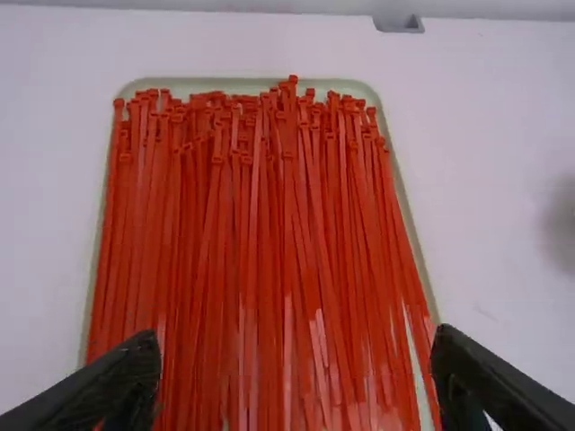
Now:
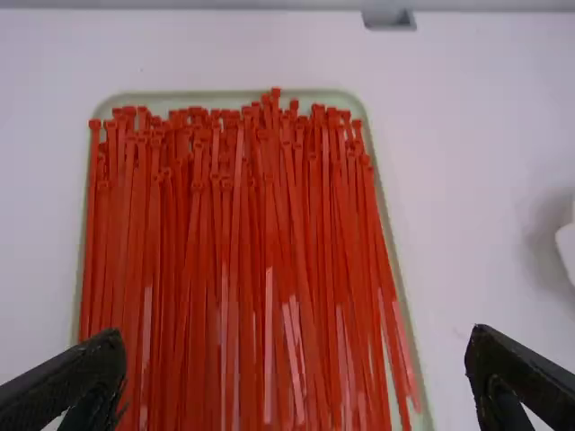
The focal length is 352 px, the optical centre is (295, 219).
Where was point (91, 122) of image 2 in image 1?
[115, 101]
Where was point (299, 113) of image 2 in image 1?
[315, 100]
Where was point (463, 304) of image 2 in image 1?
[484, 282]
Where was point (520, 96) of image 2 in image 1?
[527, 92]
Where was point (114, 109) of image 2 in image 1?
[137, 92]
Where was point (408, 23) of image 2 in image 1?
[416, 28]
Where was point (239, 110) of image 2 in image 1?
[257, 96]
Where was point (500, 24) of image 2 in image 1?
[503, 30]
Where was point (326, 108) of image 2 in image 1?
[341, 95]
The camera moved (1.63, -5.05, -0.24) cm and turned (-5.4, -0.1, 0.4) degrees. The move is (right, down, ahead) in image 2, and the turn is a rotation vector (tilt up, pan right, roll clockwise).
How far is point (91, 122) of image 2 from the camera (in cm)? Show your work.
Same point in image 1: (115, 101)
Lens distortion: small
With the camera's turn undone = (115, 101) rotated by (5.4, 0.1, -0.4) degrees = (108, 64)
Parallax in y = 64 - 122 = -58 px
Pixels from centre = 64 - 219 = -155 px
Depth = (focal length · move down - pixels from centre · move ahead) / parallax = (352 · (-5.05) - (-155) · (-0.24)) / (-58) = (-1777.6 - 37.2) / (-58) = -1814.8 / (-58) = 31.3 cm
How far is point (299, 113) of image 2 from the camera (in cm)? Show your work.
Same point in image 1: (315, 100)
Lens distortion: small
With the camera's turn undone = (315, 100) rotated by (5.4, 0.1, -0.4) degrees = (315, 62)
Parallax in y = 62 - 113 = -51 px
Pixels from centre = 62 - 219 = -157 px
Depth = (focal length · move down - pixels from centre · move ahead) / parallax = (352 · (-5.05) - (-157) · (-0.24)) / (-51) = (-1777.6 - 37.68) / (-51) = -1815.28 / (-51) = 35.6 cm
